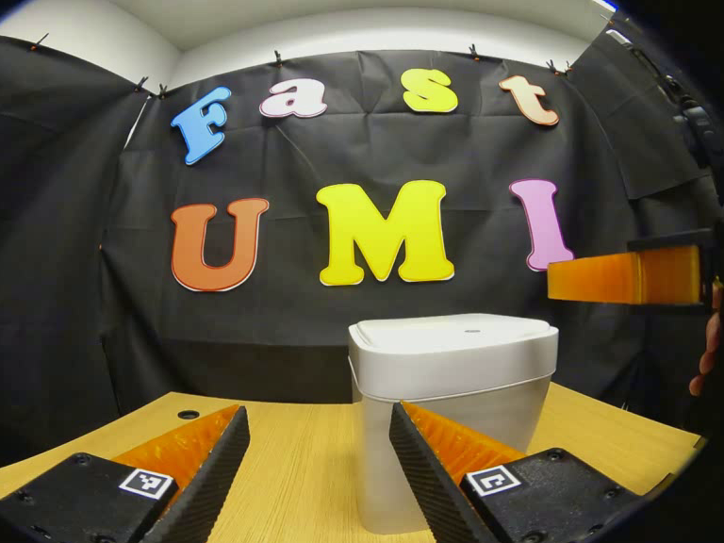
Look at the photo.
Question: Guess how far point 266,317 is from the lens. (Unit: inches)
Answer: 27.2 inches.

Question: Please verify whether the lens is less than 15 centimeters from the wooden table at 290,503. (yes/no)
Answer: No.

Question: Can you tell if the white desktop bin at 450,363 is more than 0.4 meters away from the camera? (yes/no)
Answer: No.

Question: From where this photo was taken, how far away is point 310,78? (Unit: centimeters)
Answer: 80.0 centimeters.

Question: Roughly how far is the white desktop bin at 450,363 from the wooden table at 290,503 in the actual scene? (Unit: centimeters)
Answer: 30.6 centimeters.

